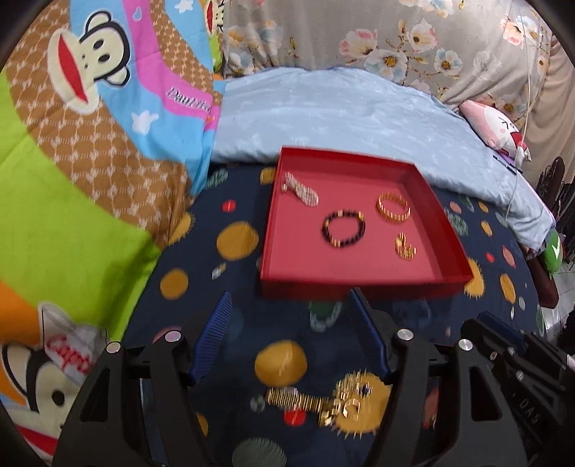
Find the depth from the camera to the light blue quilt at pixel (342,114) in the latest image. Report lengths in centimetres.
Looks like 50.4 centimetres.
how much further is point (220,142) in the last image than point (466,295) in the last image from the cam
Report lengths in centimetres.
Just about 14.7 centimetres.
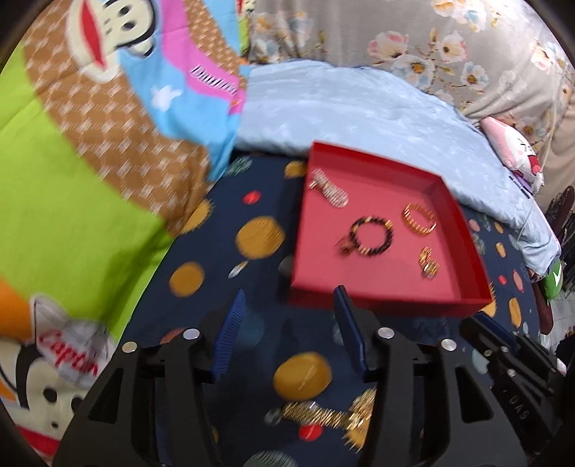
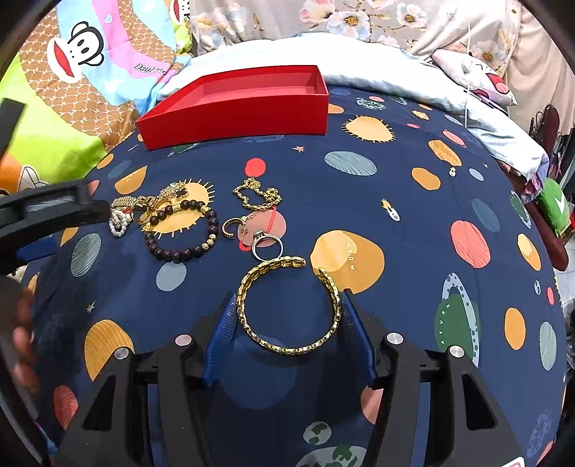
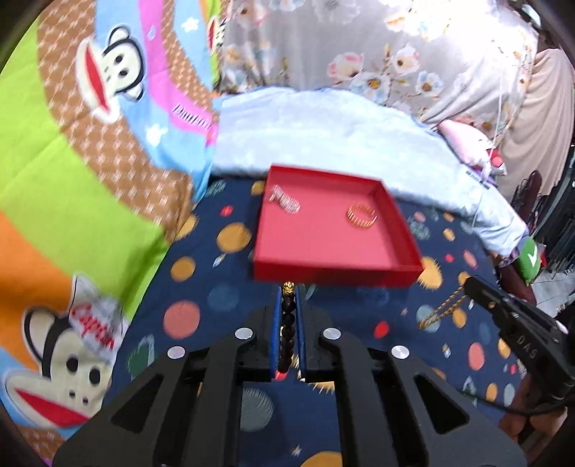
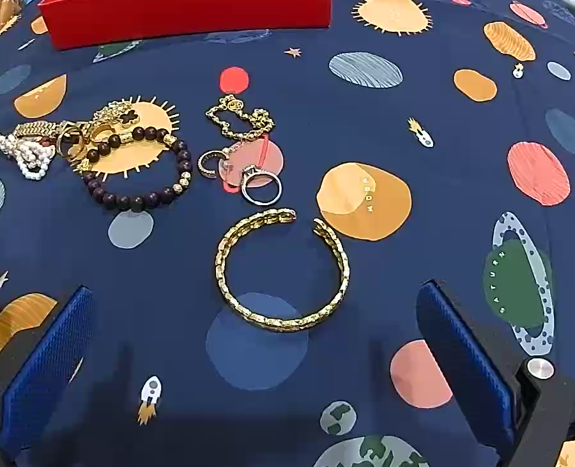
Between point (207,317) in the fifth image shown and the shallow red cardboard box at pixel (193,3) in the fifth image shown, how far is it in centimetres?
Estimated: 22.6 centimetres.
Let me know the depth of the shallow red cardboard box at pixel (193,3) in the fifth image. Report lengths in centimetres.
25.2 centimetres.
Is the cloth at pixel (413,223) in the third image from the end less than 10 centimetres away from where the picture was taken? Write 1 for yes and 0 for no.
0
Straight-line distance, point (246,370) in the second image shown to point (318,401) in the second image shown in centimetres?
They're about 6.8 centimetres apart.
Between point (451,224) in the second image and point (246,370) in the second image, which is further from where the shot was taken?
The farther one is point (451,224) in the second image.
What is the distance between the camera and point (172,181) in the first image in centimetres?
Point (172,181) in the first image sits about 30.2 centimetres away.
